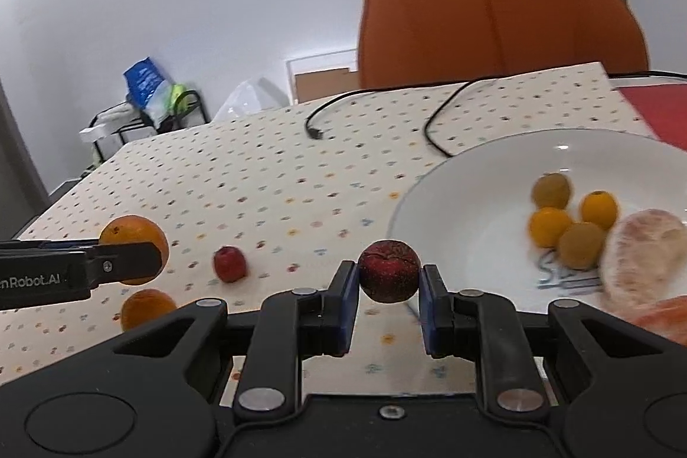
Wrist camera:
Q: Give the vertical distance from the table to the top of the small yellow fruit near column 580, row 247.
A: 0.029 metres.
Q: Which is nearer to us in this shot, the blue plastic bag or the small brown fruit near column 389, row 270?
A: The small brown fruit.
